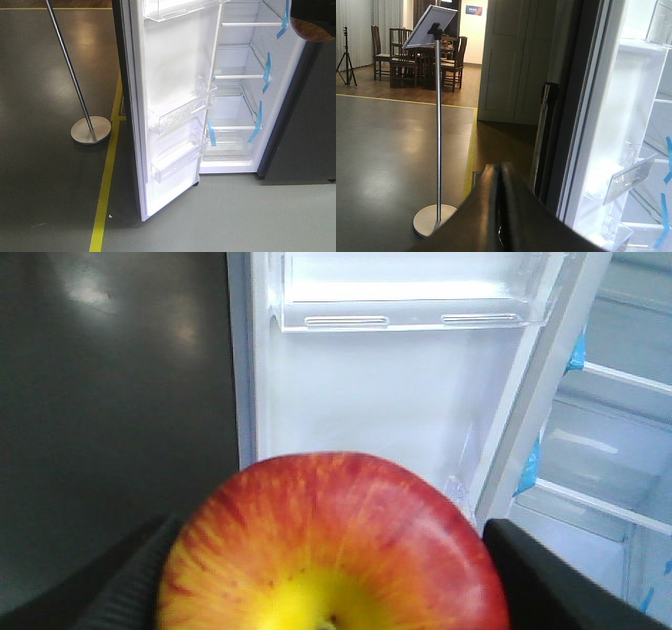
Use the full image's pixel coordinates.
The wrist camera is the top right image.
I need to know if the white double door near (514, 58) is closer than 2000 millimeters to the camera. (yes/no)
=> no
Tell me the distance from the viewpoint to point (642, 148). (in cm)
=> approximately 81 centimeters
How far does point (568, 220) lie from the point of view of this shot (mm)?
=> approximately 661 millimeters
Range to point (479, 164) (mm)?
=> approximately 2250 millimeters
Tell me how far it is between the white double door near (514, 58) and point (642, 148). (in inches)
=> approximately 103 inches
